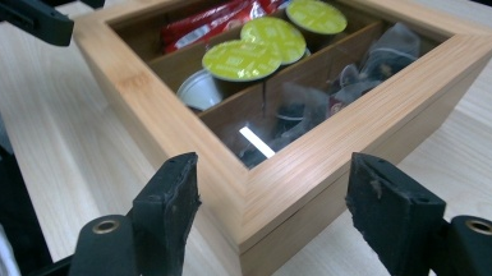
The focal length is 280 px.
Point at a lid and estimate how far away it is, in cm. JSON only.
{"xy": [266, 30], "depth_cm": 22.4}
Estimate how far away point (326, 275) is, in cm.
17.6
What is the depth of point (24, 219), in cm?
22.9
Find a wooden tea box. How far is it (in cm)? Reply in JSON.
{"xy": [272, 202], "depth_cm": 11.2}
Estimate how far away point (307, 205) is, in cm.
13.2
